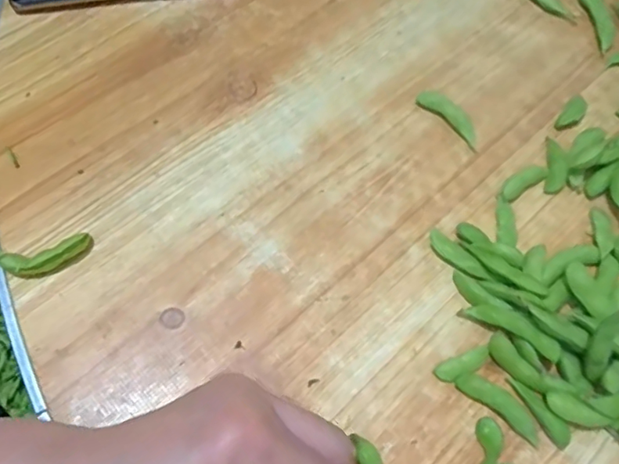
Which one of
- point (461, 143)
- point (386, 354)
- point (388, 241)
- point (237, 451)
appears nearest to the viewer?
point (237, 451)

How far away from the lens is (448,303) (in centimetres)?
29.9

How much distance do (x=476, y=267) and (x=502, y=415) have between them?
0.082 metres

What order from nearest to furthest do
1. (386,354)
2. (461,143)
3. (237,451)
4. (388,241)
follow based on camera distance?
(237,451) → (386,354) → (388,241) → (461,143)

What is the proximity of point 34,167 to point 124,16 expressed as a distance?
0.133 metres

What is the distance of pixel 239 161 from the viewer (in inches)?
13.14

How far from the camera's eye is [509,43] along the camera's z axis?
0.393 metres

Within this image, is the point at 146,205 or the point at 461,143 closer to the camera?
the point at 146,205

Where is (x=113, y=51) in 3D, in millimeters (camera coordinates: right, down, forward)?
(-138, -127, 364)

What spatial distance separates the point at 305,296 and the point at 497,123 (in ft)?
0.603

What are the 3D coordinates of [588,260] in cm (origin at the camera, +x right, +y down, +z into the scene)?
(16.5, 1.7, 31.0)

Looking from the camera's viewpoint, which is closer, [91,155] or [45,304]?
[45,304]

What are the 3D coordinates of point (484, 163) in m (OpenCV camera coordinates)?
(0.115, -0.045, 0.344)

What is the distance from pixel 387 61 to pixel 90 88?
20.9 centimetres

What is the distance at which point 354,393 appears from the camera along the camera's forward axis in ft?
0.897

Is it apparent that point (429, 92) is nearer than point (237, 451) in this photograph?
No

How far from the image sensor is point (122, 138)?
1.096ft

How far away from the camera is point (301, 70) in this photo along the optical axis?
367 millimetres

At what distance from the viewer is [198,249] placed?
1.000ft

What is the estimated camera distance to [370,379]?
10.92 inches

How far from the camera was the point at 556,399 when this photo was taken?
10.47 inches

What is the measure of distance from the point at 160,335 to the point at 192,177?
0.336ft

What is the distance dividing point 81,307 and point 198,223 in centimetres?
8.1
